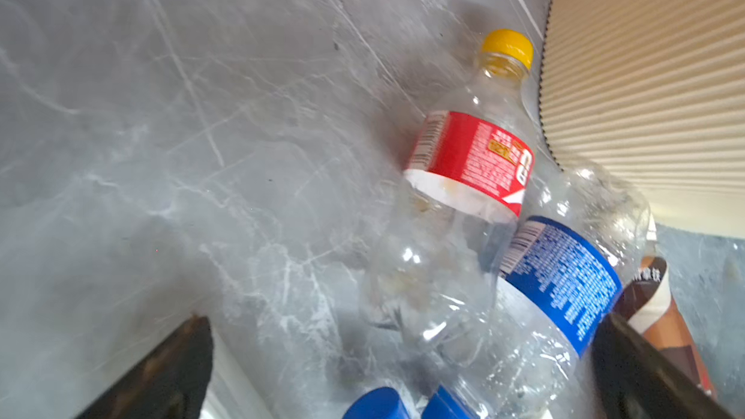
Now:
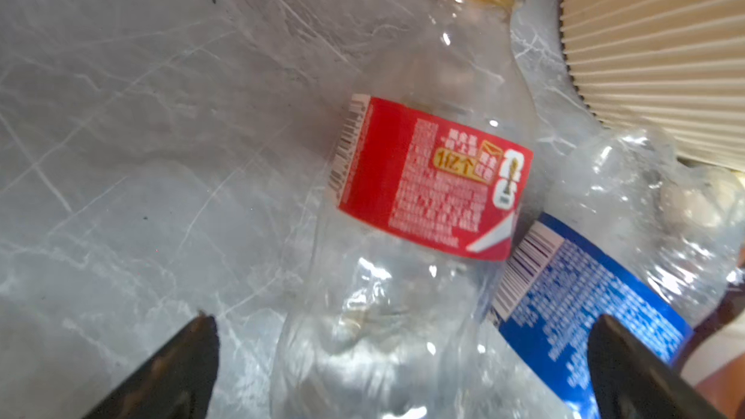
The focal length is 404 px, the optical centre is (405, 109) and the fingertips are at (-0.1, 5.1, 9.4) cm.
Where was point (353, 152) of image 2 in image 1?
[436, 140]
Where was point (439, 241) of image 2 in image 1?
[489, 190]
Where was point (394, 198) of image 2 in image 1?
[465, 163]
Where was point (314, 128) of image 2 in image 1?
[386, 140]
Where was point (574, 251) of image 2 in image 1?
[553, 230]
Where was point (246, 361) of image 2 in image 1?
[319, 300]
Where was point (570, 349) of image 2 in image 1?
[552, 284]
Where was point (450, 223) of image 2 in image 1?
[495, 181]
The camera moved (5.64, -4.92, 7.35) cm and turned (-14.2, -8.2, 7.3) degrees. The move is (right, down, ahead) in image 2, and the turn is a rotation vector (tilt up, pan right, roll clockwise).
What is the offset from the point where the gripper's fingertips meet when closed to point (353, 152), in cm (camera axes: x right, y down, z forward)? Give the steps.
Same point in image 1: (436, 140)
Lens distortion: small
Corrected for the turn = (436, 140) rotated by (14.2, 8.2, -7.3) degrees = (493, 31)
Shift in x = 493 - 353 = 140 px
Pixels from centre = 493 - 405 = 88 px
Depth = (focal length × move right - pixels from centre × move ahead) / shift = (404 × 5.64 - 88 × 7.35) / 140 = (2278.56 - 646.8) / 140 = 1631.76 / 140 = 11.7 cm
Right of the camera = (x - centre x) × depth / focal length = (353 - 405) × 11.7 / 404 = -1.5 cm
Down from the camera = (y - centre y) × depth / focal length = (152 - 109) × 11.7 / 404 = 1.2 cm
Offset = (right, down, depth) - fingertips = (-1.5, 1.2, 11.7) - (-0.1, 5.1, 9.4) = (-1.4, -3.9, 2.3) cm
If I closed now, would that point be between the fingertips? no
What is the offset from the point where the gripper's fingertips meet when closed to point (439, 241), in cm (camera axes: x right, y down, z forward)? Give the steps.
Same point in image 1: (489, 190)
Lens distortion: small
Corrected for the turn = (489, 190) rotated by (14.2, 8.2, -7.3) degrees = (553, 75)
Shift in y = 75 - 241 = -166 px
Pixels from centre = 75 - 109 = -34 px
Depth = (focal length × move down - pixels from centre × move ahead) / shift = (404 × (-4.92) - (-34) × 7.35) / (-166) = (-1987.68 - (-249.9)) / (-166) = -1737.78 / (-166) = 10.5 cm
Right of the camera ≈ 0.9 cm
Down from the camera ≈ 3.2 cm
Offset = (right, down, depth) - fingertips = (0.9, 3.2, 10.5) - (-0.1, 5.1, 9.4) = (1.0, -1.9, 1.1) cm
If I closed now, would that point be between the fingertips? no
